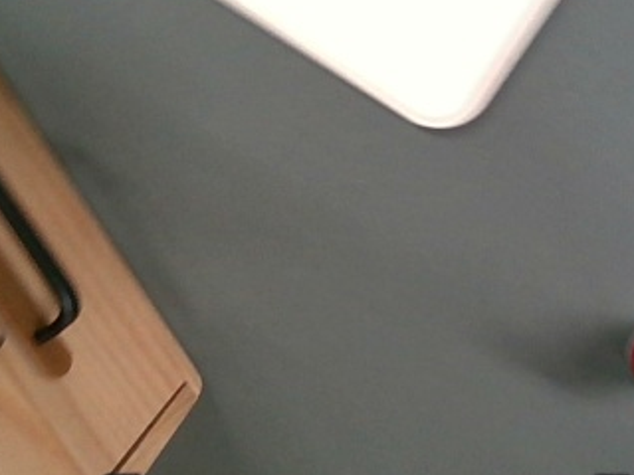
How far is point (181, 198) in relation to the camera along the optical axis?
551mm

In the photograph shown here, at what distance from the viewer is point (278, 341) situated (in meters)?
0.568

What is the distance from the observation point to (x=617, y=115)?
19.06 inches

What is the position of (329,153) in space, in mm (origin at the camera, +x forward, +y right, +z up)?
(523, 10, 57)

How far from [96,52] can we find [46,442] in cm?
26.1

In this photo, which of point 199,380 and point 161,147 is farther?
point 199,380

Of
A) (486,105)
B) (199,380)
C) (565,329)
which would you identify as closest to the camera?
(486,105)

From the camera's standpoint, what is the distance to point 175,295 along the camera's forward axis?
573 mm

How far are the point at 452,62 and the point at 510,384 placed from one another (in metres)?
0.236

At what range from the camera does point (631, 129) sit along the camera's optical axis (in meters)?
0.485

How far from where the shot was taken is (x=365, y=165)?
0.521 m

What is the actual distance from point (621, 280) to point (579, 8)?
18.7 centimetres

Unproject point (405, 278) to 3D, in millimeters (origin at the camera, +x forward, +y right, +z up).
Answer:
(539, 63, -29)

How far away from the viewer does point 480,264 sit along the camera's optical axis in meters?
0.527

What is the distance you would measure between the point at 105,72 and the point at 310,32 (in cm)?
14.3

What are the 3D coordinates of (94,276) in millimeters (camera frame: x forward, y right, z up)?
(527, -146, -26)

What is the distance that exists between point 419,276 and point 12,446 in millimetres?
274

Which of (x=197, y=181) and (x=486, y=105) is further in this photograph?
(x=197, y=181)

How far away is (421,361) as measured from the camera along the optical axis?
0.554 meters

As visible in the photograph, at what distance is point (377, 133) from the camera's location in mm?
514

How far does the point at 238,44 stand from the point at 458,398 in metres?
0.296

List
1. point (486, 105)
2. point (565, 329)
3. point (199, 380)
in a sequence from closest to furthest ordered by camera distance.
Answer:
point (486, 105)
point (565, 329)
point (199, 380)

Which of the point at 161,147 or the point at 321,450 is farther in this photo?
the point at 321,450
